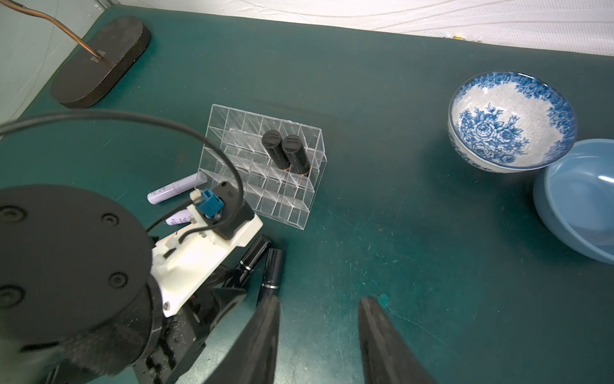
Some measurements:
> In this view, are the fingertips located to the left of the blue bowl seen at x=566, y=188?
yes
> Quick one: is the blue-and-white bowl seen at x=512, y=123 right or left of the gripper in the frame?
right
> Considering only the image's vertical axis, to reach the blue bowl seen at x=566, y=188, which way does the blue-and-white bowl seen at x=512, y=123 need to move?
down
